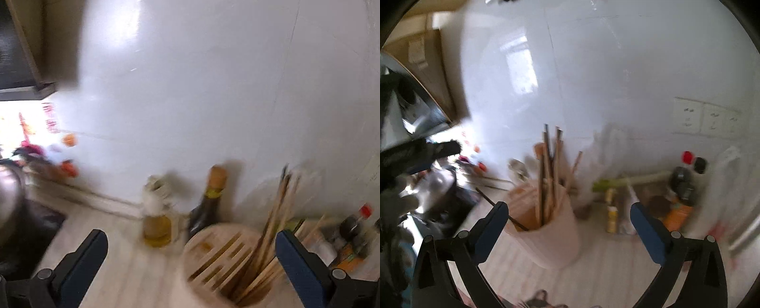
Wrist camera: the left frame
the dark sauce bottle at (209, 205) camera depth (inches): 14.6
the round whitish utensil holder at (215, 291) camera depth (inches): 8.1
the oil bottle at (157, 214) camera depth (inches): 15.0
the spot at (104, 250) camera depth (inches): 4.0
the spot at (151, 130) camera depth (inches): 14.7
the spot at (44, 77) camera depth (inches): 13.1
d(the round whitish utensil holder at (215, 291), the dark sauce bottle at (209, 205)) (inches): 7.1
